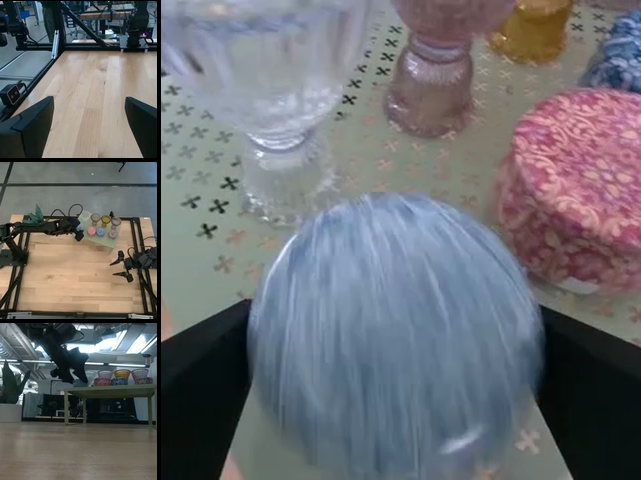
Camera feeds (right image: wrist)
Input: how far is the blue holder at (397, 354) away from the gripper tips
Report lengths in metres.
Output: 0.03
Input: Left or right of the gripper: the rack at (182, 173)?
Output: left
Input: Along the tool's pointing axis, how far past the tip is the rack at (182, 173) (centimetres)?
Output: 7
